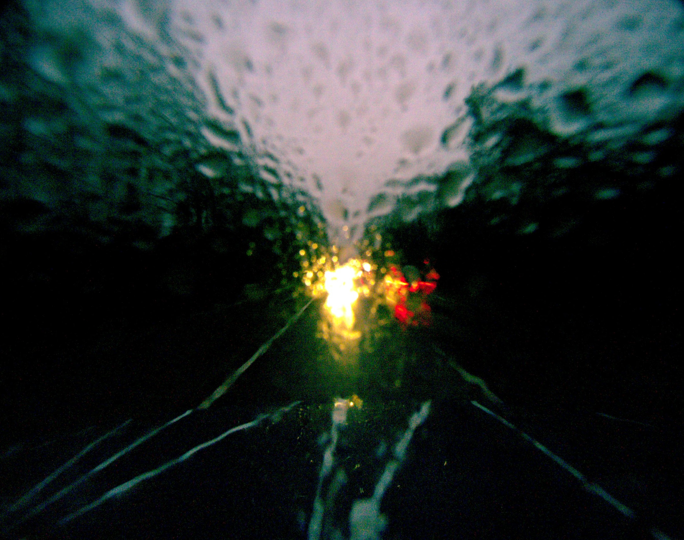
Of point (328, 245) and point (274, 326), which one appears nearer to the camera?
point (274, 326)

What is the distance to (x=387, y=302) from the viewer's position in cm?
1256

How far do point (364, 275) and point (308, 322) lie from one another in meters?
35.2

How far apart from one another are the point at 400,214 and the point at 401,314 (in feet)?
198

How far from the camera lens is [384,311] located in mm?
10092

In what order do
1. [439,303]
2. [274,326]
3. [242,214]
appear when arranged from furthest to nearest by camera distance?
[242,214]
[439,303]
[274,326]

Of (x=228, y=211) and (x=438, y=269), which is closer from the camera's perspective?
(x=228, y=211)

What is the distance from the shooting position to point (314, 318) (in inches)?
346

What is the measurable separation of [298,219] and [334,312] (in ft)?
176

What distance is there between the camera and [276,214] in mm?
39610

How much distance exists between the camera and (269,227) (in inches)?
1558

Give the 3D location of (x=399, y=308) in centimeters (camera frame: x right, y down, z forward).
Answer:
(246, 163, 1097)

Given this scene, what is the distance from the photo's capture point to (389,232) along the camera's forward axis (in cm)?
6952

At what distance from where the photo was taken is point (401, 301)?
12544 mm

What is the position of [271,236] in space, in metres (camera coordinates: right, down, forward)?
(-10.61, -4.98, 38.84)

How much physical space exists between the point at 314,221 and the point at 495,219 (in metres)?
35.4

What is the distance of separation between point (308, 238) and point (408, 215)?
25.4 metres

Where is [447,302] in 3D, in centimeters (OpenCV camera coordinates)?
(488, 152, 1182)

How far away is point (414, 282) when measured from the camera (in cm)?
1172

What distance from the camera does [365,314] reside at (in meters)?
9.58

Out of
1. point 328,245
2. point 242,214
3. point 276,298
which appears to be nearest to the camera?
point 276,298

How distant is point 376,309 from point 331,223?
69.2 metres

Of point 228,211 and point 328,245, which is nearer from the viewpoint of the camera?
point 228,211
